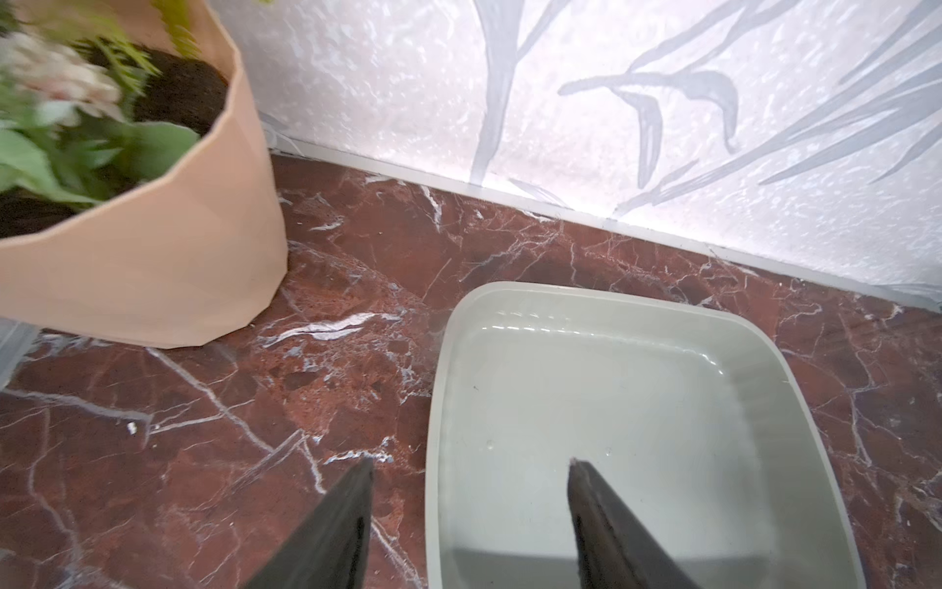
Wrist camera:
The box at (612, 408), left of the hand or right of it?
That's right.
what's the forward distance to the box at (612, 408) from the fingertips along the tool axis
18.8 cm in the pointing direction.
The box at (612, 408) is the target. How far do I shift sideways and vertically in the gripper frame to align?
Shift 14.6 cm right and 16.4 cm down.
